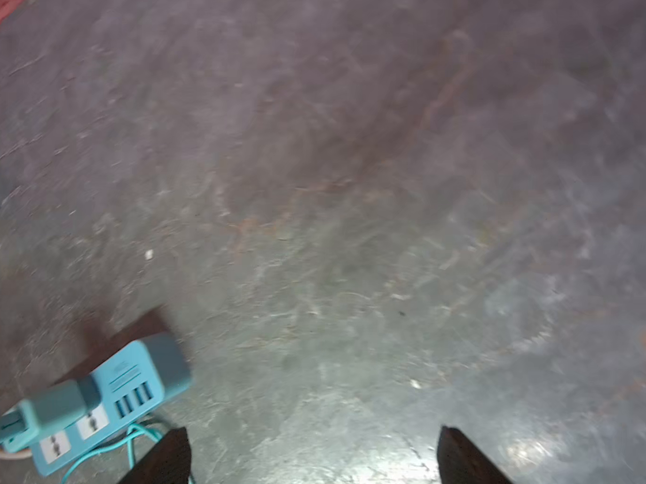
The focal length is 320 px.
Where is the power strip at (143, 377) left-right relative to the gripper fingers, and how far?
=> 12.9 centimetres left.
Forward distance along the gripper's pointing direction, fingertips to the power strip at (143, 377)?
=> Roughly 11.7 centimetres.
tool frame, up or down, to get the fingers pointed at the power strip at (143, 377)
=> Down.
